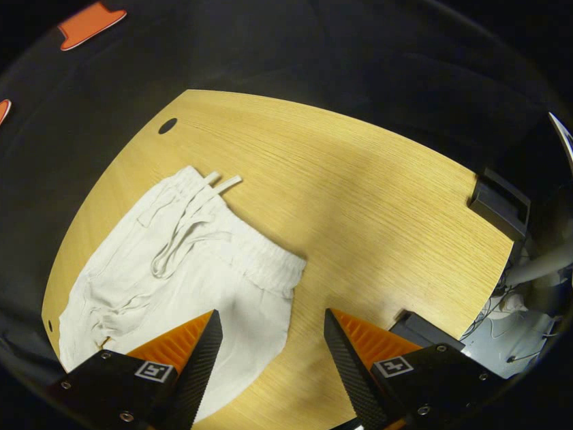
the surface at [223, 193] to the surface at [125, 319] dist: 25.0 centimeters
the surface at [207, 148] or the surface at [223, 193] nearer camera: the surface at [223, 193]
the surface at [125, 319] z-depth: 21.0 centimeters
camera range to the surface at [105, 123]: 32.3 centimeters
the surface at [122, 345] depth value: 18.3 centimeters
far object the surface at [172, 128] vs the surface at [127, 345]: the surface at [172, 128]
distance from the surface at [105, 123] to the surface at [127, 345]: 50.3 centimeters
